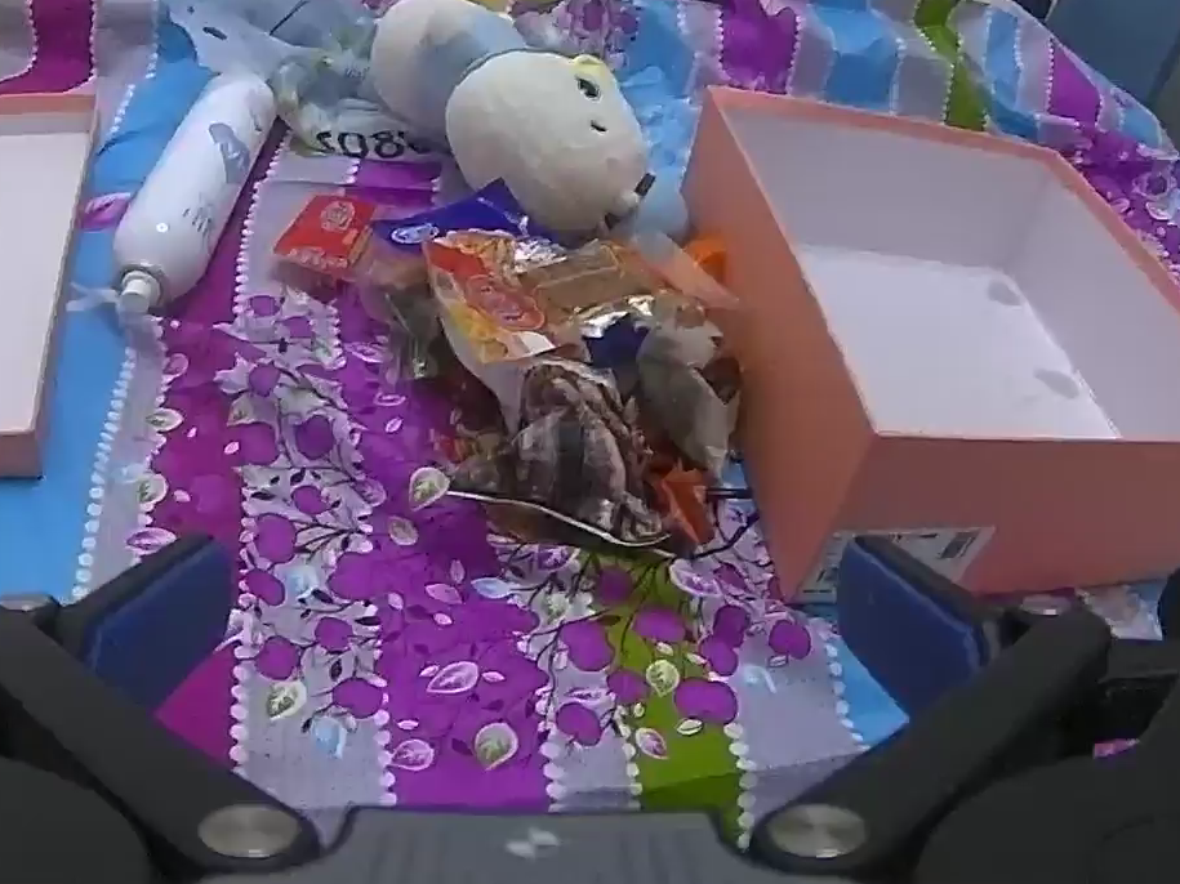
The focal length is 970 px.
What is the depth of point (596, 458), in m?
0.435
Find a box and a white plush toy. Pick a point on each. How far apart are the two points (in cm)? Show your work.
Box: pixel (978, 375), depth ≈ 63.7 cm
White plush toy: pixel (548, 125), depth ≈ 58.9 cm
Gap in the image plane ≈ 34.7 cm
Depth gap = 63.7 - 58.9 = 4.8 cm
Distance = √(gap in the image plane² + depth gap²) = √(34.7² + 4.8²) = 35.0 cm
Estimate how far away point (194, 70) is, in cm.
75.0
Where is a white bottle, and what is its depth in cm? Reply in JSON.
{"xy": [168, 235], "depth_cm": 52.8}
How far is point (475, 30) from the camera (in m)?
0.643
